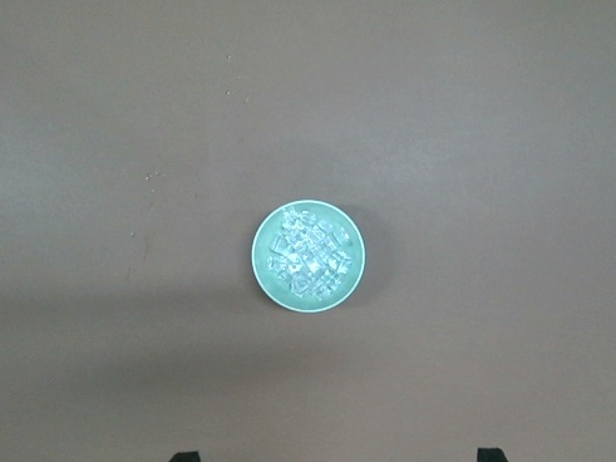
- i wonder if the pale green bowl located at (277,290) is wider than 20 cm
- No
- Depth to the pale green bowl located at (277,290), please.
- The z-distance from the camera to the pale green bowl located at (277,290) is 605 mm.
